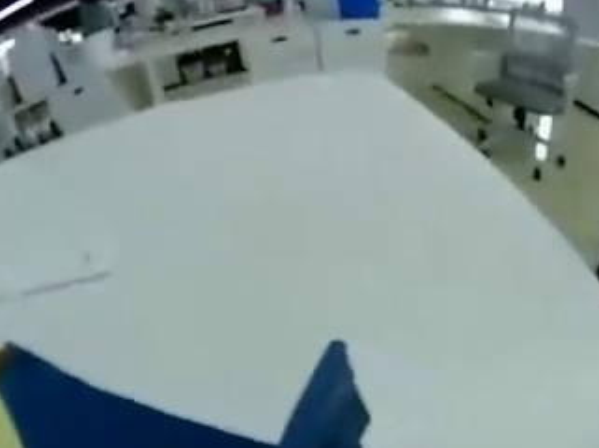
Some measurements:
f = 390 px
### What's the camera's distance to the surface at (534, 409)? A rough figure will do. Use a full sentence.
The range from the camera to the surface at (534, 409) is 0.20 m.

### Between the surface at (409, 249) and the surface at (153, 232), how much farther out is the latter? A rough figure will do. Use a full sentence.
Relative to the camera, the surface at (153, 232) is deeper than the surface at (409, 249) by 0.07 m.

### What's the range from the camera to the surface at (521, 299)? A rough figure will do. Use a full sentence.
In this image, the depth of the surface at (521, 299) is roughly 0.28 m.

